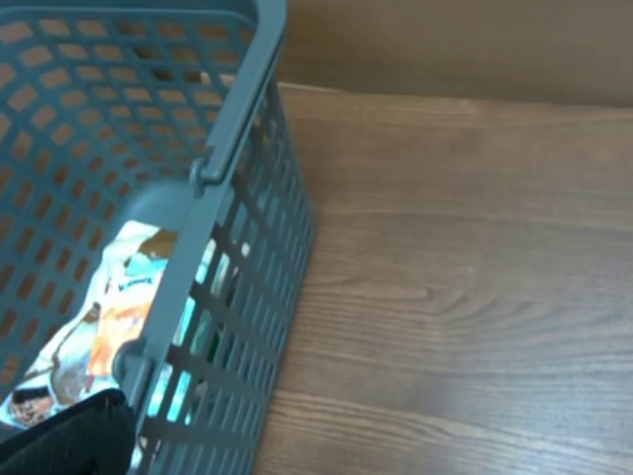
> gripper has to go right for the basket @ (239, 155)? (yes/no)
No.
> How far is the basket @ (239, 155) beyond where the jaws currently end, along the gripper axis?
179 millimeters.
